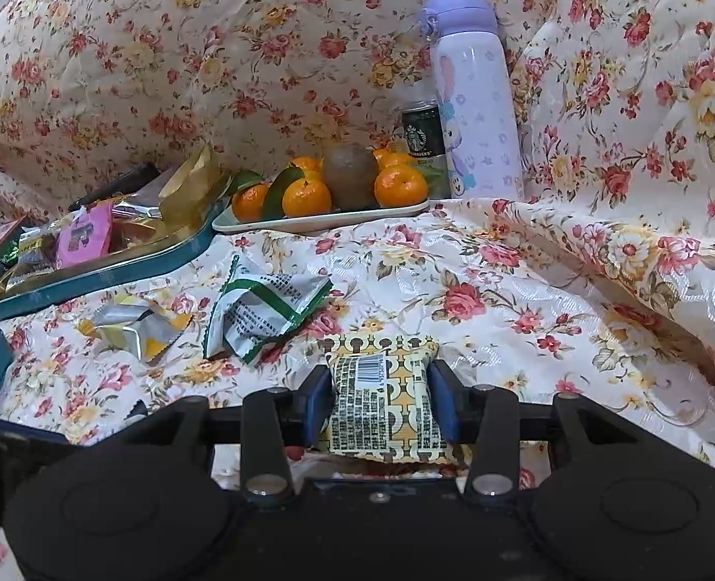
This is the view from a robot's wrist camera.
Q1. Where in the image can you see a yellow patterned snack packet? Write "missing" for anything that's not in the picture.
A1. [386, 396]

Q2. What's the camera depth reading for the silver-yellow packet? Write "missing" for anything that's not in the picture.
A2. The distance from the camera to the silver-yellow packet is 210 mm.

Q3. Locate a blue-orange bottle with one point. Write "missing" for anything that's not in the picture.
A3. missing

